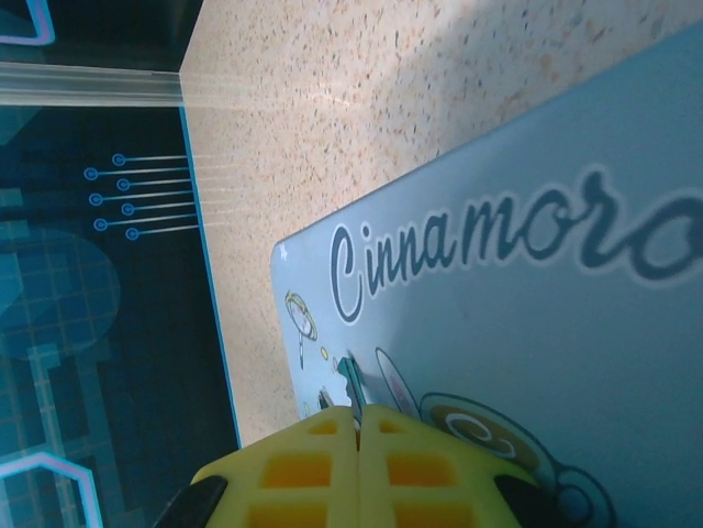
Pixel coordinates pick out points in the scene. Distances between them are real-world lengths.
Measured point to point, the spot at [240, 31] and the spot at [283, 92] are 11 cm apart.
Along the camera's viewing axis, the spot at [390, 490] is 6 cm out.
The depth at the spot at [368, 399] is 10 cm.
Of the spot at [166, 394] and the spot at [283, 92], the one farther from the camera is the spot at [166, 394].
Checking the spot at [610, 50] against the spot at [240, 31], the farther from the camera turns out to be the spot at [240, 31].
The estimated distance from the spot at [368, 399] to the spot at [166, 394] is 65 cm.
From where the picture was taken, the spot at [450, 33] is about 16 cm away.
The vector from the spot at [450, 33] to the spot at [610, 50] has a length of 6 cm.
